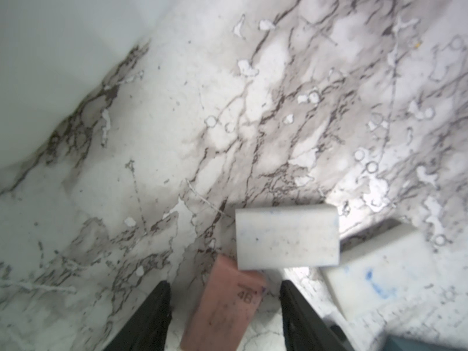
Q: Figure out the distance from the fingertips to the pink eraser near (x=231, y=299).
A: 1.5 centimeters
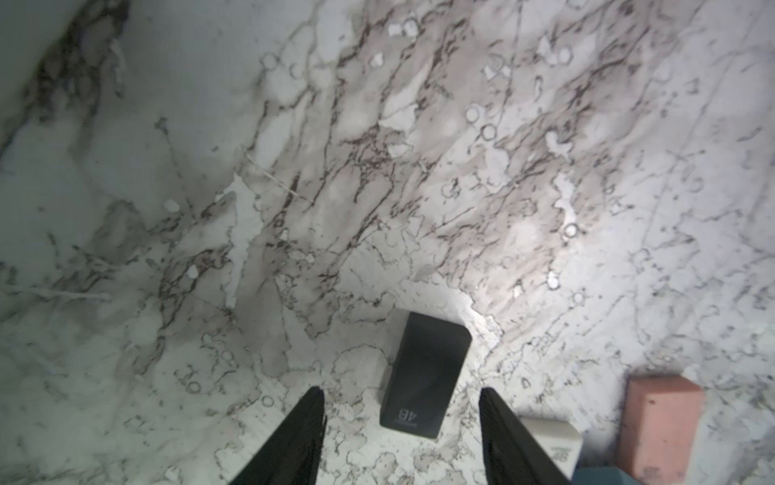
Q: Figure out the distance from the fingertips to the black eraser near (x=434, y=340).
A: 2.4 centimeters
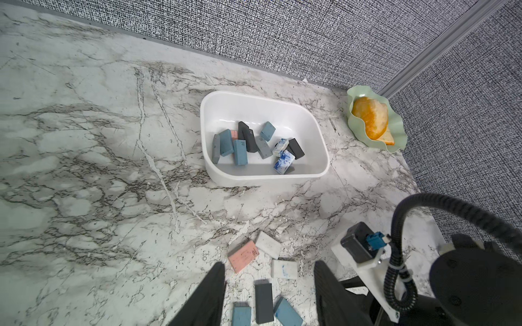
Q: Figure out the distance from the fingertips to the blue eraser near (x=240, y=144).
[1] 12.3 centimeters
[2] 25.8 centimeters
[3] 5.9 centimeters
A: 2
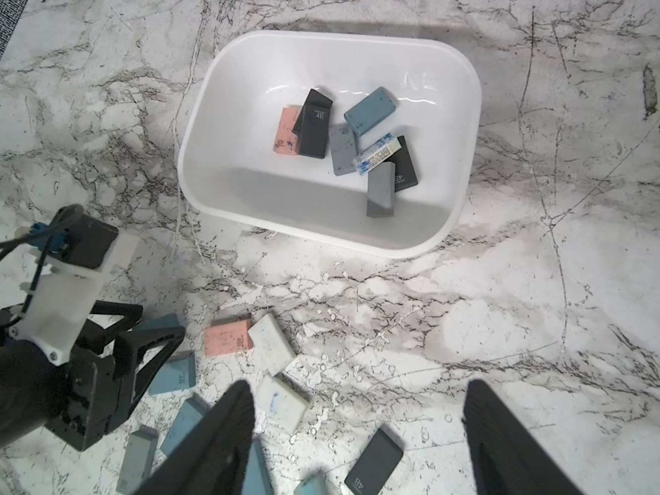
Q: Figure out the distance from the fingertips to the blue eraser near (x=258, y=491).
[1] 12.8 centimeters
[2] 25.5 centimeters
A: 2
